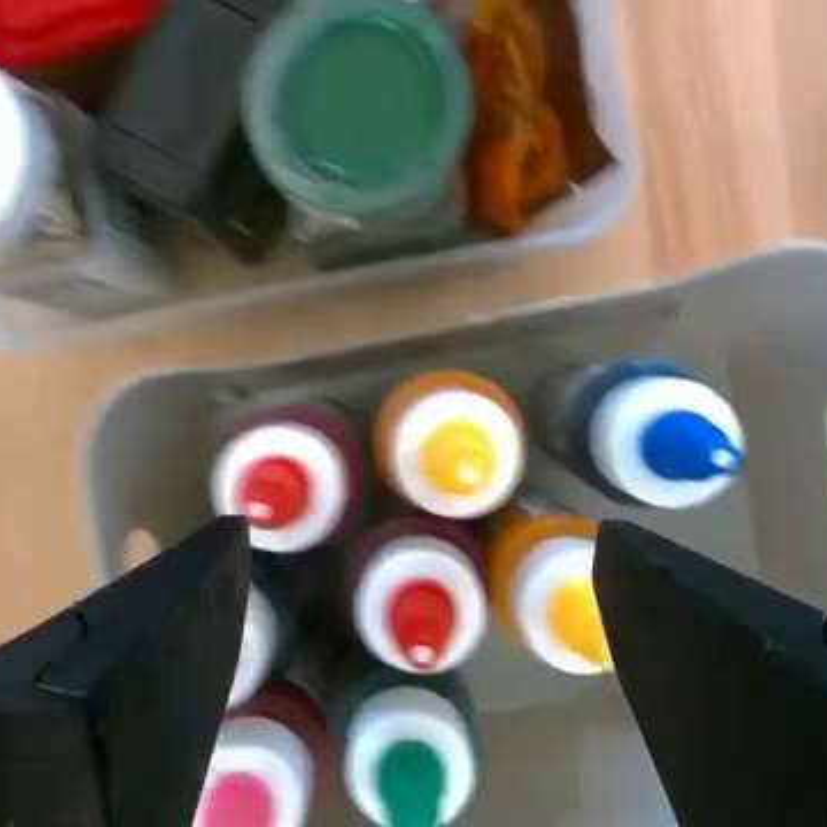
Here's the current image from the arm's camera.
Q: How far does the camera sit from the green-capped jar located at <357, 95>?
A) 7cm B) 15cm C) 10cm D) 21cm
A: B
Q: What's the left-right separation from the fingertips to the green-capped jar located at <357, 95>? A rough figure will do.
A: Left by 1cm.
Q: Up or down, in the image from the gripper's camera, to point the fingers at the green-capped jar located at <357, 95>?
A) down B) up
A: B
